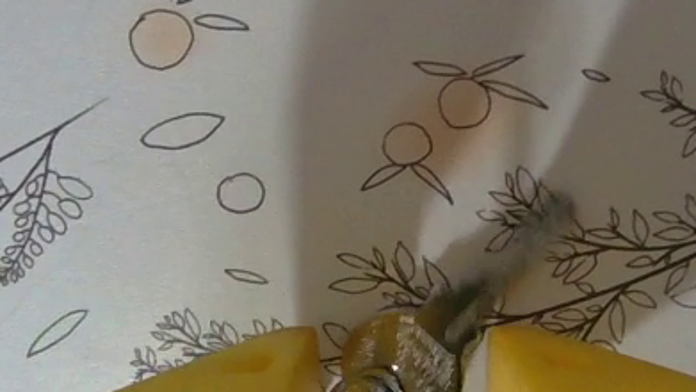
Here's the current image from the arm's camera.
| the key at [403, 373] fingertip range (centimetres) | 1.0 |
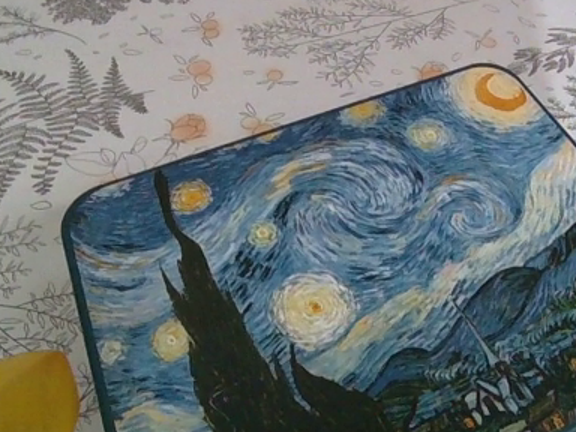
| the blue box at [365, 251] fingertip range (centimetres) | 8.7 |
